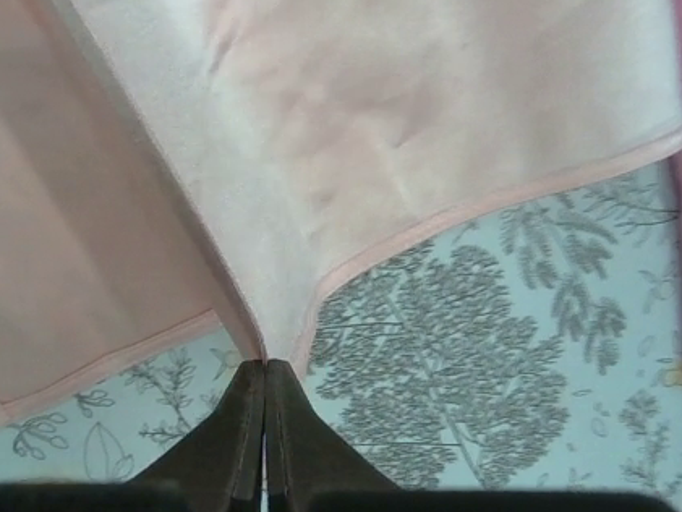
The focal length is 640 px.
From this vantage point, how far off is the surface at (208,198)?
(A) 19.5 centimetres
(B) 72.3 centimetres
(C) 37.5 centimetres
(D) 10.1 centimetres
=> (A)
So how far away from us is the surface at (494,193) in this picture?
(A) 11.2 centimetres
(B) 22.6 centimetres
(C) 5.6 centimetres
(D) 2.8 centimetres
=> (B)
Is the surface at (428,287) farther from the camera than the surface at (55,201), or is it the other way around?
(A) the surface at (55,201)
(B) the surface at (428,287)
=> (B)
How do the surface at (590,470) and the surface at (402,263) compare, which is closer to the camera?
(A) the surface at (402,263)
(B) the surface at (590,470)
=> (A)
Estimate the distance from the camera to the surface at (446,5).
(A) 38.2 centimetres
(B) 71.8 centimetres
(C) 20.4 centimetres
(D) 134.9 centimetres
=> (C)
